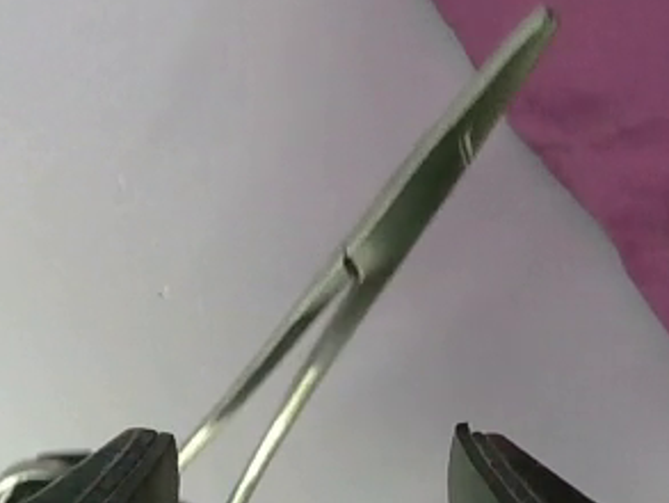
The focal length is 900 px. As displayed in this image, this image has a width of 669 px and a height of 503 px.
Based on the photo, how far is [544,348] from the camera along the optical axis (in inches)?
27.05

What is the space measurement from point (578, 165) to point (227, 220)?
0.249m

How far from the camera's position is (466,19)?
0.638 metres

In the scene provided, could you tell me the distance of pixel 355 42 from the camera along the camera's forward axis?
0.675 meters

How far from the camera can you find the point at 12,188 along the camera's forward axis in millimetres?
630

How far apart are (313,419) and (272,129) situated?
21.4 centimetres

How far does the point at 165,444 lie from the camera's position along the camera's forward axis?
0.133 m

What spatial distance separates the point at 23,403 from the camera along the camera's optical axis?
0.623m

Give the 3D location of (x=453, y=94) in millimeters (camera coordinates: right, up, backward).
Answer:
(88, 116, -686)

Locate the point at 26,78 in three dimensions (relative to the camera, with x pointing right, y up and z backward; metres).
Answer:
(-0.216, 0.120, -0.635)

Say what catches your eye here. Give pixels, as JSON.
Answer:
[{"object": "thin silver ring-handled forceps", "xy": [366, 261]}]

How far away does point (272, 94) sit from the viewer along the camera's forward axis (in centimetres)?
66.4

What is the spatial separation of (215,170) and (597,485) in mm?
377

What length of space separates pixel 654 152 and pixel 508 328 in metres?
0.198

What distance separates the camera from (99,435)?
630 mm
